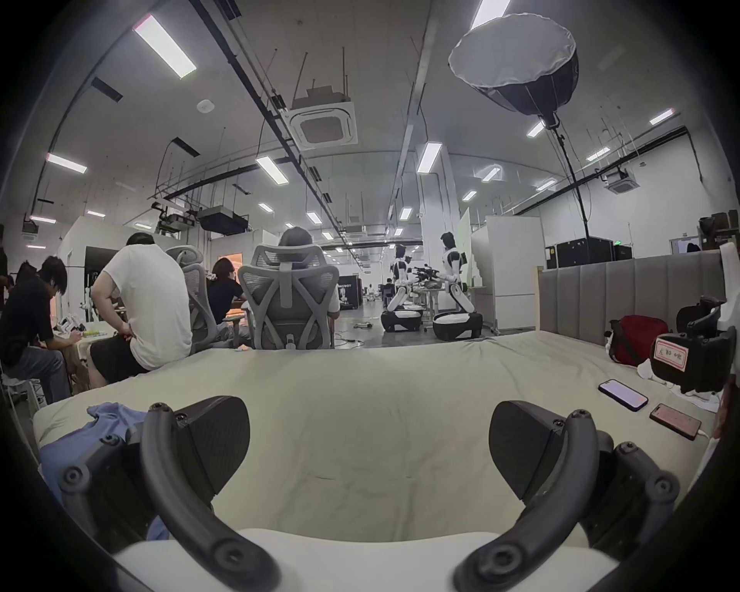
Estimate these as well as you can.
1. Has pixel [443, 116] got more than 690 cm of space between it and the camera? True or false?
False
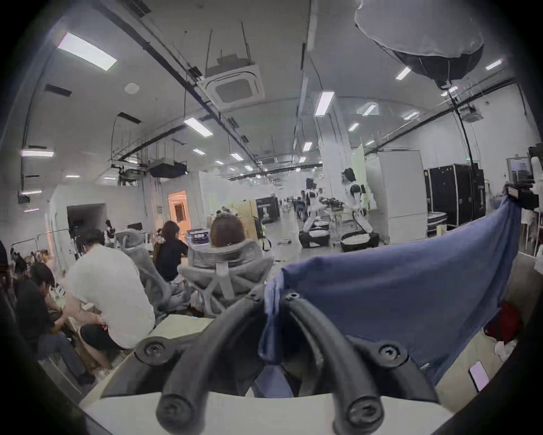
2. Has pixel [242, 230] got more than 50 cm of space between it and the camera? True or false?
True
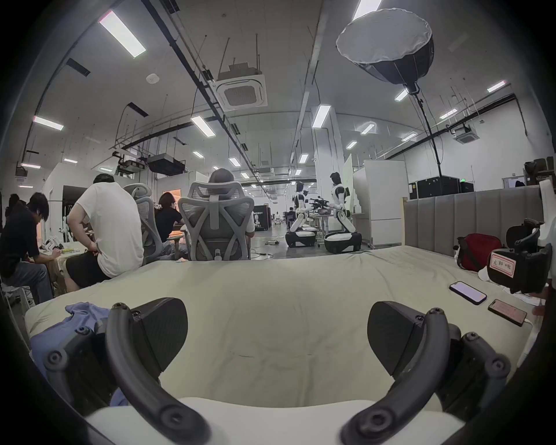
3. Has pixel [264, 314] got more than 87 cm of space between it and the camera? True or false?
False
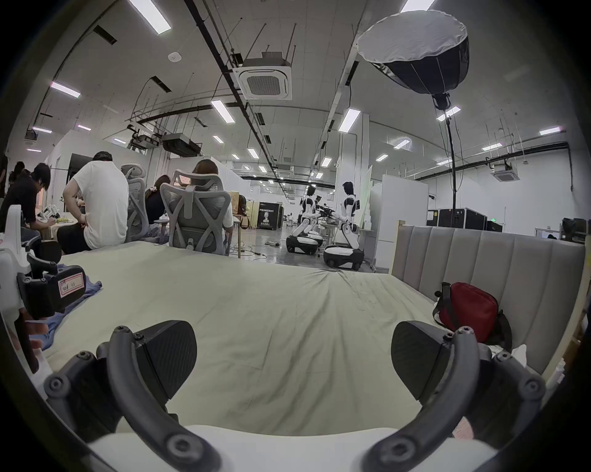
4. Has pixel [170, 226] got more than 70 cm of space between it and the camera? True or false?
True
